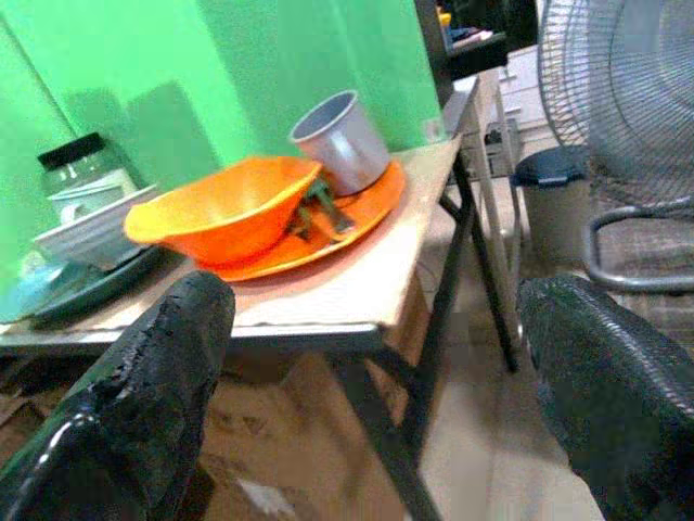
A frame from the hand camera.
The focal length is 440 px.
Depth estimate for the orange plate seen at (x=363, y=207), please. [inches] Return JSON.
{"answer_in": 16.4}
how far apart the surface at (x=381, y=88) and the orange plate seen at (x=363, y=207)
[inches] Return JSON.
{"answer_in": 7.1}
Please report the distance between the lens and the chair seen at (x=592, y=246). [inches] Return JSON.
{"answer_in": 27.0}
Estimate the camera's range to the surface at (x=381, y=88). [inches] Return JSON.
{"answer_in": 20.2}
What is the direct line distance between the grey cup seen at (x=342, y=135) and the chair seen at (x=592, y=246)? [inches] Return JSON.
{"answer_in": 19.2}
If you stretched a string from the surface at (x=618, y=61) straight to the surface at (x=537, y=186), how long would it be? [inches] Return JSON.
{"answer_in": 24.9}
